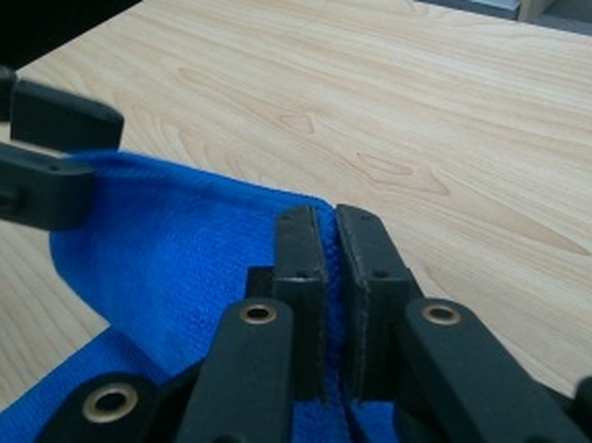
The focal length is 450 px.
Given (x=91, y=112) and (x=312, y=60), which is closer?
(x=91, y=112)

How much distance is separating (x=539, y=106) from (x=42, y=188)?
0.285 m

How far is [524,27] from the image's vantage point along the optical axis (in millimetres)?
341

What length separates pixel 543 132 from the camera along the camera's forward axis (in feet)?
0.877

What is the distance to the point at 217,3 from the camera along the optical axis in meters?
0.455

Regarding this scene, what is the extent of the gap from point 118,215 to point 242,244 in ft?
0.160

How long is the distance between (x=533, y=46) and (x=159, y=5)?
369 mm

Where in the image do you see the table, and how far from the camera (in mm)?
(518, 122), 276 mm

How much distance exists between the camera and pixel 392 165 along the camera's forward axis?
0.882 ft

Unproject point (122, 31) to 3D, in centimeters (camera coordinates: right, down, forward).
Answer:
(-17.7, -19.4, 44.9)

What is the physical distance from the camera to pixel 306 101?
32.4cm

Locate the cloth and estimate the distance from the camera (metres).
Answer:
(161, 266), 0.136 metres

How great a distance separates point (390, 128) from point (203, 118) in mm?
137

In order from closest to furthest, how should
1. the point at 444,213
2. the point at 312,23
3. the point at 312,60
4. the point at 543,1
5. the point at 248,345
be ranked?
the point at 248,345
the point at 444,213
the point at 312,60
the point at 312,23
the point at 543,1

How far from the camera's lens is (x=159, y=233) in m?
0.135

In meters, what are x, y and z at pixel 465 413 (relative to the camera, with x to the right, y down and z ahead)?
(0.019, 0.022, 0.052)

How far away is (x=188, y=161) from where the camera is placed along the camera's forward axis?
301 mm

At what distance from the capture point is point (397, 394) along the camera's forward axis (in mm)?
77

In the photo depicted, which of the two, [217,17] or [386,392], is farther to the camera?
[217,17]
